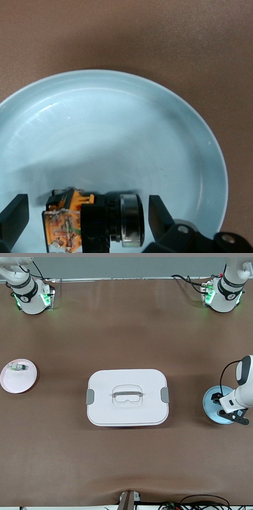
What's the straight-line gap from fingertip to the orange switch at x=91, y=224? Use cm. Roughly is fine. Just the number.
3
